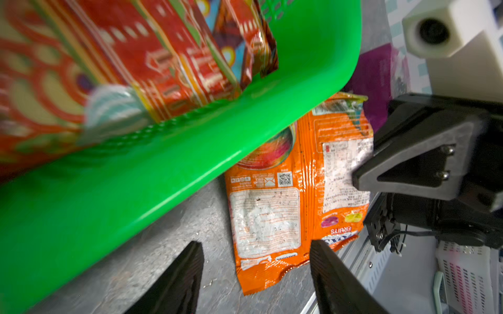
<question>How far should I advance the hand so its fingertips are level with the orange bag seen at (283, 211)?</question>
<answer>2 in</answer>
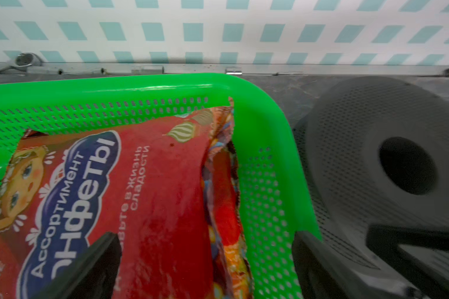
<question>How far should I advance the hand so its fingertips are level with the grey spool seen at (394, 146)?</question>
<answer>5 in</answer>
